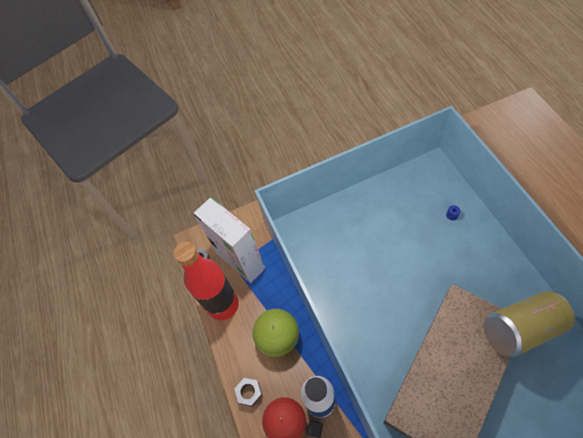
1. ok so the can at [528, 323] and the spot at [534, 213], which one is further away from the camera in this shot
the spot at [534, 213]
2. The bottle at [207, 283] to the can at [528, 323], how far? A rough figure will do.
0.47 m
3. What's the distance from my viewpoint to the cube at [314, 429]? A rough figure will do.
0.70 m
